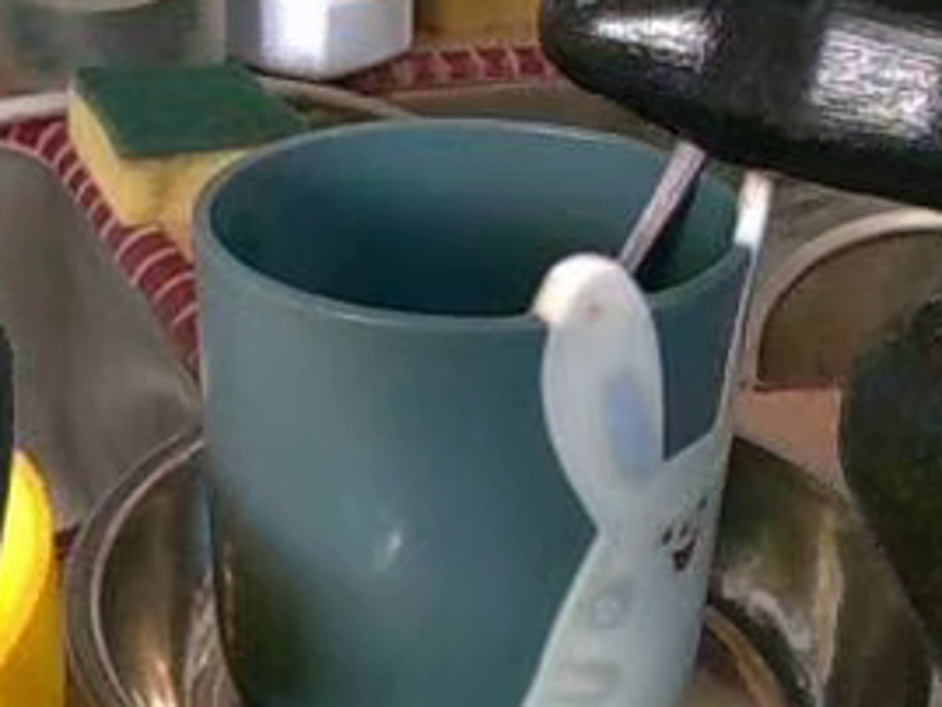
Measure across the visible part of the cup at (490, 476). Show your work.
Actual size ≈ 7.7 cm
Edges: (208, 476), (719, 476)
Size in pixels = 719 - 208 = 511 px
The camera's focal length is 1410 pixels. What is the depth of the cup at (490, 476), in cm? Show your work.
Distance from the camera = focal length * actual size / size in pixels = 1410 * 7.7 / 511 = 21.2 cm
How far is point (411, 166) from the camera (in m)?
0.260
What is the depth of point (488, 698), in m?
0.208
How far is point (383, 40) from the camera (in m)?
0.634
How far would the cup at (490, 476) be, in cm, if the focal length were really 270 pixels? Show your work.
Distance from the camera = focal length * actual size / size in pixels = 270 * 7.7 / 511 = 4.1 cm
